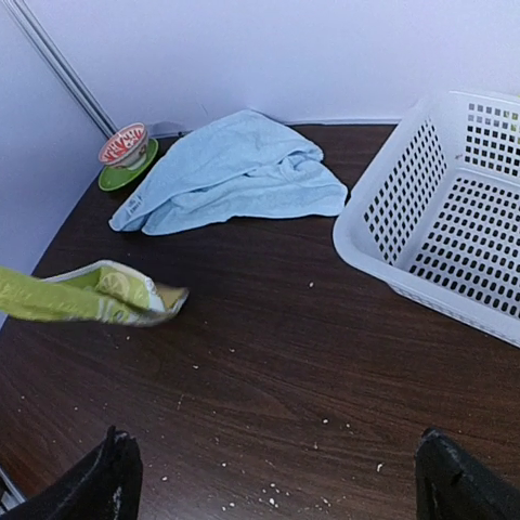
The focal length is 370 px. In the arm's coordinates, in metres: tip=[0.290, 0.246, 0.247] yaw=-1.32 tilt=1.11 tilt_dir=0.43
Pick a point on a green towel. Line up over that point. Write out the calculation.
Green towel: at (106, 284)
Spot straight below the gripper: (370, 481)
Offset right in the picture: about -0.231 m
Offset up in the picture: about 0.188 m
Picture right, in the arm's axes = (cos(yaw), sin(yaw)) = (cos(-1.32), sin(-1.32)) = (0.248, -0.969)
Picture up, in the arm's axes = (-sin(yaw), cos(yaw)) = (0.969, 0.248)
Move = offset right * picture right + offset up * picture up = -0.231 * (0.248, -0.969) + 0.188 * (0.969, 0.248) = (0.125, 0.270) m
Target = tip + move = (0.290, 0.246) + (0.125, 0.270) = (0.415, 0.516) m
Distance to move = sqrt(0.125^2 + 0.270^2) = 0.298 m
Lined up already (within 0.02 m)? 0.298 >= 0.02, so no
